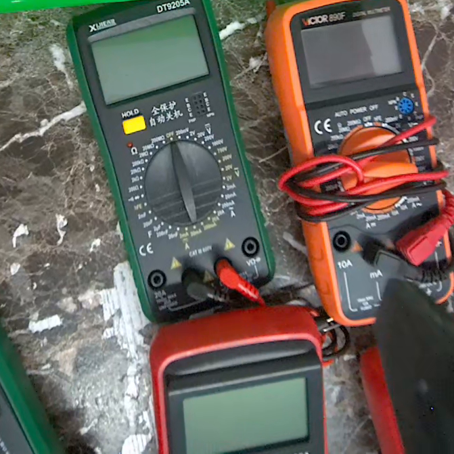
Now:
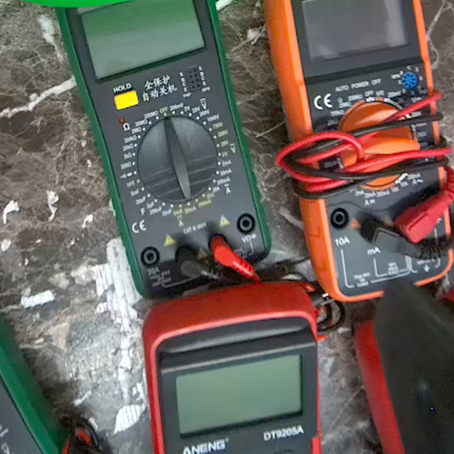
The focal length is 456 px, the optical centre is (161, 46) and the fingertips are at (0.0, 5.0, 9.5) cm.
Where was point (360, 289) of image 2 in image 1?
[363, 312]
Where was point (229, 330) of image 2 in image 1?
[235, 352]
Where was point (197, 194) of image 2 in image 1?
[203, 217]
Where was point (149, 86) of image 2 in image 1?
[156, 112]
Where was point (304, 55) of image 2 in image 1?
[304, 81]
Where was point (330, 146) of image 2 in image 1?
[331, 169]
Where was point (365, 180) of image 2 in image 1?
[366, 203]
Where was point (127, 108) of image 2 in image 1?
[135, 133]
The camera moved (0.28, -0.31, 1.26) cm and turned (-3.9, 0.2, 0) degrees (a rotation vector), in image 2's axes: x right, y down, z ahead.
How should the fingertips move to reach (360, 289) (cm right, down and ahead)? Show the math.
Match in image 1: (363, 312)
Lens distortion: small
With the camera's turn undone = (363, 312) rotated by (3.9, -0.2, 0) degrees = (354, 272)
Shift in y = 272 - 289 = -17 px
Pixels from centre = 272 - 46 = 226 px
Depth = (focal length × move down - pixels from centre × move ahead) / shift = (456 × (-0.31) - 226 × 1.26) / (-17) = (-141.36 - 284.76) / (-17) = -426.12 / (-17) = 25.1 cm
Right of the camera ≈ 11.0 cm
Down from the camera ≈ 12.5 cm
From the fingertips = (right, down, depth) - fingertips = (11.0, 12.5, 25.1) - (0.0, 5.0, 9.5) = (11.0, 7.5, 15.6) cm
Between the fingers? no
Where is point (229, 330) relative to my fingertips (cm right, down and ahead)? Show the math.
Match in image 1: (235, 352)
Lens distortion: small
With the camera's turn undone = (235, 352) rotated by (3.9, -0.2, 0) degrees = (230, 309)
Shift in y = 309 - 330 = -21 px
Pixels from centre = 309 - 46 = 263 px
Depth = (focal length × move down - pixels from centre × move ahead) / shift = (456 × (-0.31) - 263 × 1.26) / (-21) = (-141.36 - 331.38) / (-21) = -472.74 / (-21) = 22.5 cm
Right of the camera ≈ 3.4 cm
Down from the camera ≈ 13.1 cm
From the fingertips = (right, down, depth) - fingertips = (3.4, 13.1, 22.5) - (0.0, 5.0, 9.5) = (3.4, 8.1, 13.0) cm
Between the fingers? no
